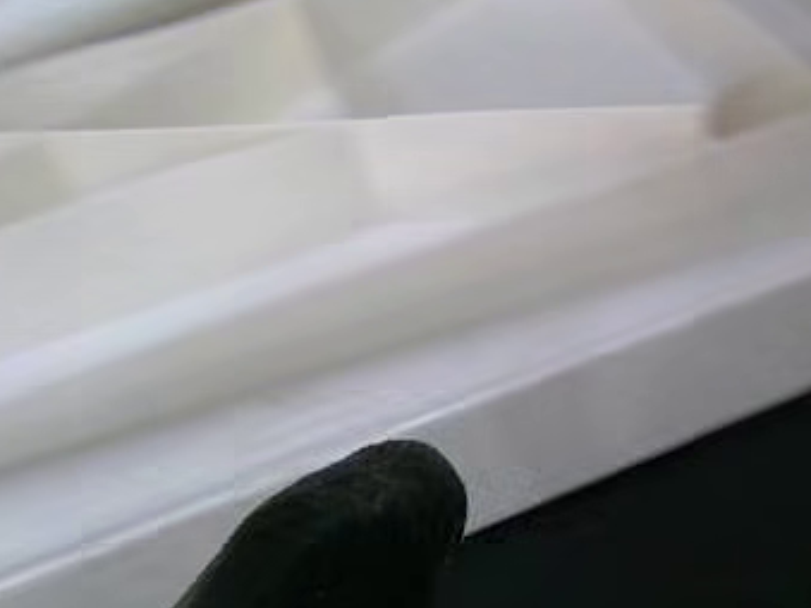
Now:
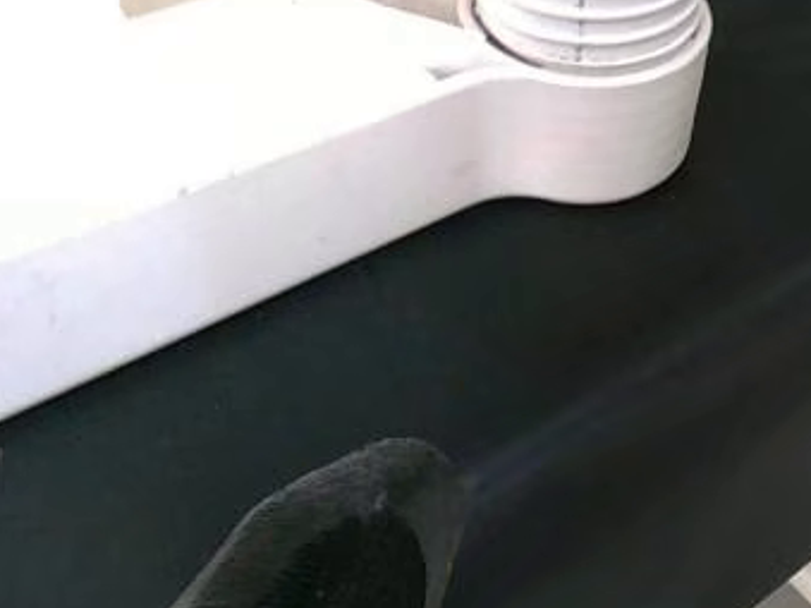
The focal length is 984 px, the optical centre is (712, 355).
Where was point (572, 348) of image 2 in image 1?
out of view
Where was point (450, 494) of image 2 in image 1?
on the gripper
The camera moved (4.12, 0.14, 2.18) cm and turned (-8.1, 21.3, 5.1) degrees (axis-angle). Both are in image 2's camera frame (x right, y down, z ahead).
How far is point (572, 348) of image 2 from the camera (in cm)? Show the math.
In image 1: out of view, so can't triangulate
Depth by eye ≈ 21.6 cm
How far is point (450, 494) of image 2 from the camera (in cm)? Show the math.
In image 1: it moves with the camera, so can't triangulate
Depth by eye ≈ 9.9 cm
